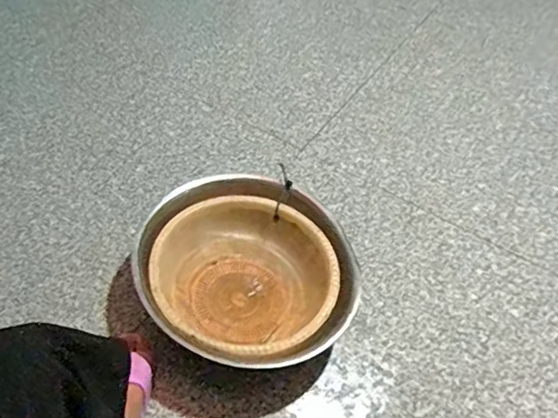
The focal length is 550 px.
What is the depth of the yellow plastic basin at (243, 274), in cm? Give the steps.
Endpoints: (147, 272), (340, 272)
Real size ≈ 32.9 cm
Size in pixels = 340 - 147 = 193 px
Distance = focal length · real size / size in pixels = 550 · 32.9 / 193 = 93.8 cm
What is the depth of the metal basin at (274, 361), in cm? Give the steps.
Endpoints: (130, 270), (359, 270)
Real size ≈ 39.1 cm
Size in pixels = 359 - 130 = 229 px
Distance = focal length · real size / size in pixels = 550 · 39.1 / 229 = 93.9 cm
